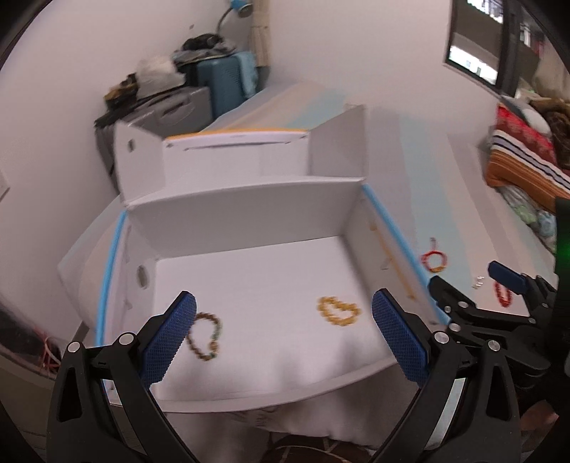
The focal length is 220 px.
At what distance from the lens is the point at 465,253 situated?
0.37m

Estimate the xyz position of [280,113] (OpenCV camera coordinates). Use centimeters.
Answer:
(-1.0, -49.3, 79.5)

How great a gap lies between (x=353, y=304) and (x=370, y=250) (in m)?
0.08

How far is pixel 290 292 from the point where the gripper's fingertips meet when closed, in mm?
182

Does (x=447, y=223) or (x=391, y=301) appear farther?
(x=447, y=223)

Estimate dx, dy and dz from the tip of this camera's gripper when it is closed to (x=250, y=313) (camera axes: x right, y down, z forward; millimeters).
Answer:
(-44, 72, 150)

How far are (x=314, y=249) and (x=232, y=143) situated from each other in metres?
0.29

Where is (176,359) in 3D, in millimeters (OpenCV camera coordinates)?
(-138, 162, 226)

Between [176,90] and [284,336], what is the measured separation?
899 millimetres

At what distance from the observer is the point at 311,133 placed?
479 millimetres

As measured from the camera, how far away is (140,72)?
477 millimetres

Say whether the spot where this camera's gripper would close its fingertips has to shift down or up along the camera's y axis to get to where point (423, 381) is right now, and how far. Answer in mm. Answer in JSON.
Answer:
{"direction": "down", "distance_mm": 17}

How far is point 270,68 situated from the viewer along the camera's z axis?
3.334ft

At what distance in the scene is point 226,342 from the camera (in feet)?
0.82

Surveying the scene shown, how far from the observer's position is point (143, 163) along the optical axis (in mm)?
299

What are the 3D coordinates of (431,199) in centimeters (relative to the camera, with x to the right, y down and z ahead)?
(41.1, -9.5, 50.3)

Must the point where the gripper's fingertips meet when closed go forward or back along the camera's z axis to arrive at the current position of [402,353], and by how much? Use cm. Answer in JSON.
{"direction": "back", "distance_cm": 6.0}

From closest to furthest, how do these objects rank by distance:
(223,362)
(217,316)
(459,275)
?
(223,362)
(217,316)
(459,275)

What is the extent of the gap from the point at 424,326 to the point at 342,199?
261 mm

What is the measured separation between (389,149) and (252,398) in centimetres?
81.4

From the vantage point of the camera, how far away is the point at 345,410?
201 mm

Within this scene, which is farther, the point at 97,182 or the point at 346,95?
the point at 346,95

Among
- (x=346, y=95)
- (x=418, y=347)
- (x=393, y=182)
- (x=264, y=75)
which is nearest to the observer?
(x=418, y=347)

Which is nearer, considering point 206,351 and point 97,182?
point 206,351

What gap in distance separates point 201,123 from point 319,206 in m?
0.72

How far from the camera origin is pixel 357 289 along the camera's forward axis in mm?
313

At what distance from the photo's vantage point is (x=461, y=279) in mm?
324
